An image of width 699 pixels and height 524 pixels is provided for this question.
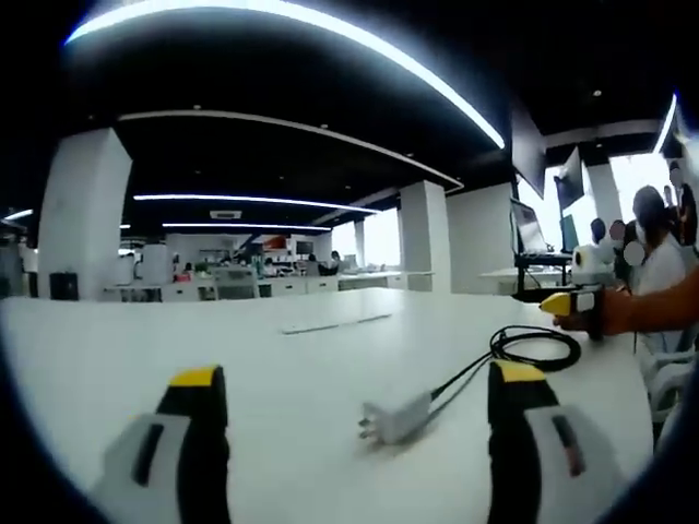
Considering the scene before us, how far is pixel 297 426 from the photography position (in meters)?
0.158

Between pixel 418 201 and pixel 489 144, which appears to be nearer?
pixel 489 144

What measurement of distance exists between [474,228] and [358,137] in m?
3.450

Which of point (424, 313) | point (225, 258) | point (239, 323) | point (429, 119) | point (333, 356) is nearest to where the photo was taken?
point (333, 356)

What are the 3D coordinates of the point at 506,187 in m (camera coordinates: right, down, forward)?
(3.344, -1.616, 4.051)

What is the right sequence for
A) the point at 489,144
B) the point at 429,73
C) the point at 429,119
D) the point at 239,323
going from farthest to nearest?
the point at 489,144 > the point at 429,119 > the point at 429,73 > the point at 239,323

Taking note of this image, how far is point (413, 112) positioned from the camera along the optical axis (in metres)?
2.512

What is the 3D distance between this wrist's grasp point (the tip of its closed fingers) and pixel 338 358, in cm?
22.0

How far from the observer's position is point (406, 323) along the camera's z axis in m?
0.499

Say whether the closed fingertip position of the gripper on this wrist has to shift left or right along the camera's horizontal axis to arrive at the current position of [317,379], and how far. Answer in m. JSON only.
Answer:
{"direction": "left", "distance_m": 0.042}

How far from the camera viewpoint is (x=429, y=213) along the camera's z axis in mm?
4443

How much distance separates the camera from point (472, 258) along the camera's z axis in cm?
486.4

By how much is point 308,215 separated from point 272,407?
6281 millimetres

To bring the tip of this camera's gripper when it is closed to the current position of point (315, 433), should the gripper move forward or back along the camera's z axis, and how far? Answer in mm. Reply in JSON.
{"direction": "forward", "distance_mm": 24}

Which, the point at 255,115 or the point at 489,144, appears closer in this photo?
the point at 255,115

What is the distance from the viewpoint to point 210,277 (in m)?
2.025

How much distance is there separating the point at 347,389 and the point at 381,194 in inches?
220.70

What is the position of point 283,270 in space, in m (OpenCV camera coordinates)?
(-1.923, 0.255, 6.077)

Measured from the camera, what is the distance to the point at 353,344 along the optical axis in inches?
15.08

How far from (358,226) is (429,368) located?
595.7 cm

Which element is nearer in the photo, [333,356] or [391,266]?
[333,356]

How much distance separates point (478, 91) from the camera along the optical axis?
1813 millimetres

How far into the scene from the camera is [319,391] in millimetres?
223

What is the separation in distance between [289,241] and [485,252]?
4.924 meters

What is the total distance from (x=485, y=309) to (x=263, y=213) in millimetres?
6045

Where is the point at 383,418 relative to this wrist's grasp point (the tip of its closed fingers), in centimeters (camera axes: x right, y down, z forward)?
(2.3, 5.9, 0.7)

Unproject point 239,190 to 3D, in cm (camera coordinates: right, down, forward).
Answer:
(-245.5, -151.3, 435.1)
